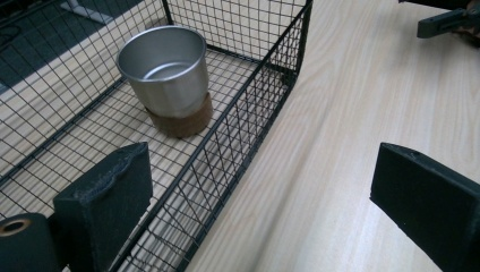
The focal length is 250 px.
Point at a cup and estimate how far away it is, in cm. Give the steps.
Location: (161, 58)
Edges: (158, 28), (169, 135)
Apparent span = √((169 − 158)² + (135 − 28)²) = 108 px
True span ≈ 10.5 cm
Depth = focal length × true span ÷ apparent span = 250 × 10.5 ÷ 108 = 24.3 cm
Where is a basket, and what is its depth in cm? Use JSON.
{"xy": [74, 115], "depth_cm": 30.1}
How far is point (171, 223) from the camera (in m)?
0.22
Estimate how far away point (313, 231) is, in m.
0.21
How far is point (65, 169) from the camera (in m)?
0.26
